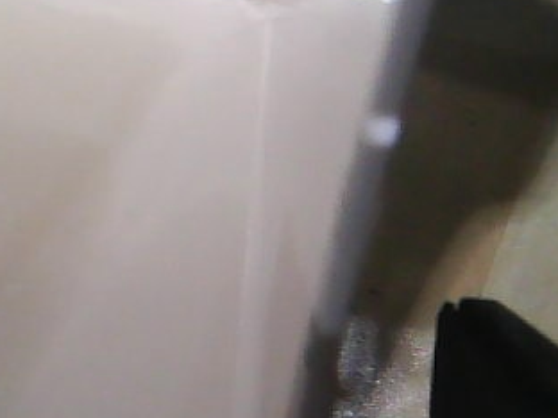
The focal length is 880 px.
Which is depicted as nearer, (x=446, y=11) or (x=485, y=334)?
(x=485, y=334)

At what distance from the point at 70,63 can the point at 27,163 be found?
3.69 inches

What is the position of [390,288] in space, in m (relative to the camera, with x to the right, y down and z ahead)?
(0.090, 0.064, 0.727)

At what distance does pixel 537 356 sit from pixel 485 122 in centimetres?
56.1

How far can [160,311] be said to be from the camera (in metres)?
0.25

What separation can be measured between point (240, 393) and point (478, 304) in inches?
5.18

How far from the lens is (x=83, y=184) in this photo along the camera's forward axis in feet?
0.98

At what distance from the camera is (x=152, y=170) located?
312 millimetres

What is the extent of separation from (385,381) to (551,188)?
0.23m

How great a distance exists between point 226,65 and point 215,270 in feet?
0.56

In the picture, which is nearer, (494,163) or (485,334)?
(485,334)

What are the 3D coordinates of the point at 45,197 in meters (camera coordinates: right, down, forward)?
(-0.077, -0.004, 0.290)

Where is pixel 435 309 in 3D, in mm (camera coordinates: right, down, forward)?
(126, 81, 736)

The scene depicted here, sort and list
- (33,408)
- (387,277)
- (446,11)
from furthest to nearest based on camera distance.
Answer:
(387,277)
(446,11)
(33,408)

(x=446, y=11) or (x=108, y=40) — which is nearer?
(x=108, y=40)

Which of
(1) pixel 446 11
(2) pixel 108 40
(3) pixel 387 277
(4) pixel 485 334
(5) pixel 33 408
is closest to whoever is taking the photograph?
(4) pixel 485 334

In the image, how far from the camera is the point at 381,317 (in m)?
0.74

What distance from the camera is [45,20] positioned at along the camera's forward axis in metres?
0.43

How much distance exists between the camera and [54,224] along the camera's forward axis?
27.9 cm

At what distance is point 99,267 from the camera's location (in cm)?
26.3

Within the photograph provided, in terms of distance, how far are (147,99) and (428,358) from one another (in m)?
0.47

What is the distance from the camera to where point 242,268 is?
26.8cm

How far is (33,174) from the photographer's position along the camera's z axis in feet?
0.98
